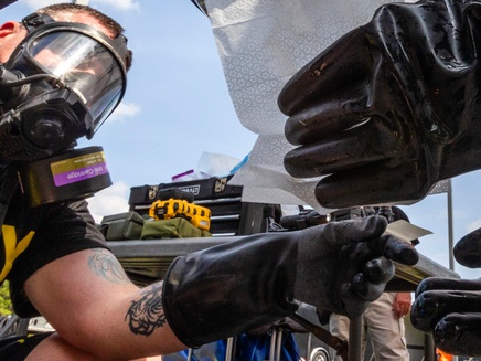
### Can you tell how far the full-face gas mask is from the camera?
812 mm

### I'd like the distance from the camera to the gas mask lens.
873 mm

